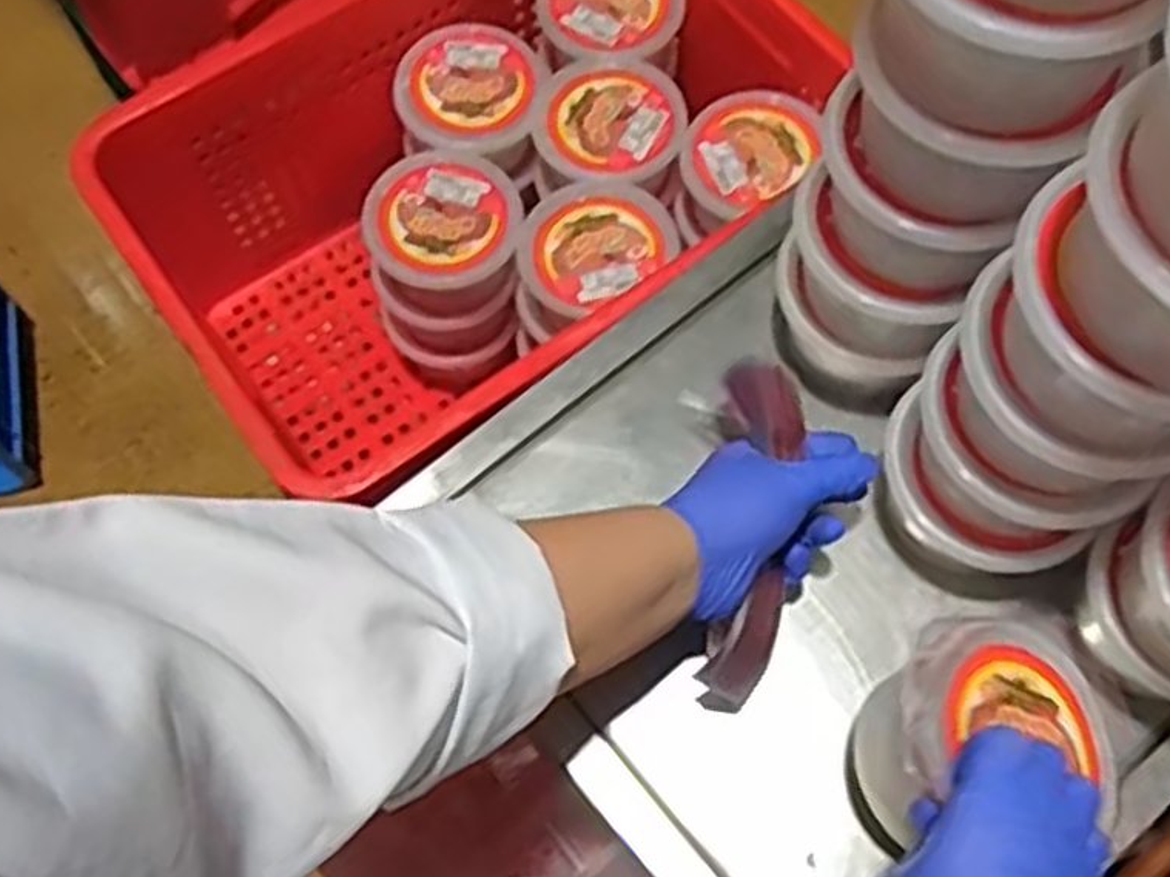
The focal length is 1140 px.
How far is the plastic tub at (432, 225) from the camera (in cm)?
89.0
